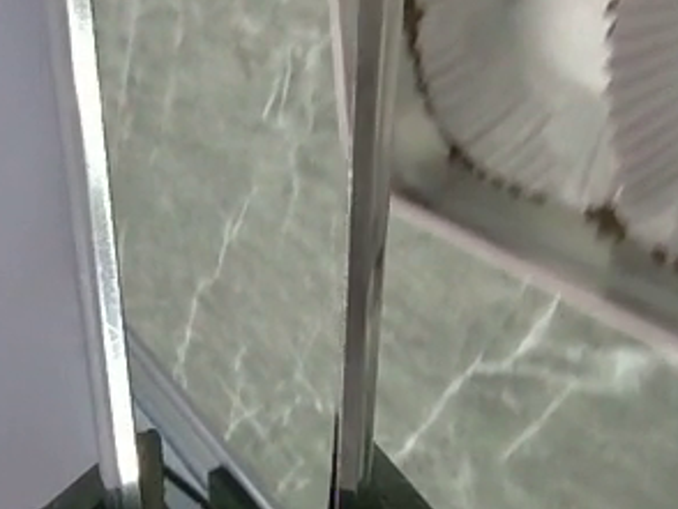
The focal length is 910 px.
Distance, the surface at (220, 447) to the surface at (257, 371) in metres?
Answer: About 0.112m, straight-line.
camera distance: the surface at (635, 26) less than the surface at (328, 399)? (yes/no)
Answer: yes
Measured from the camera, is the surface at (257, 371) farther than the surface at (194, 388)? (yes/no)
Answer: no
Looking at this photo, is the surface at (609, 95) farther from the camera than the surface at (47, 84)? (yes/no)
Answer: no
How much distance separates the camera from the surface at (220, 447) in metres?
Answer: Roughly 0.561m.
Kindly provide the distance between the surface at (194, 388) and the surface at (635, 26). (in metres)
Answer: Roughly 0.425m in a straight line.
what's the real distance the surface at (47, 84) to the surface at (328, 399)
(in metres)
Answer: approx 0.284m
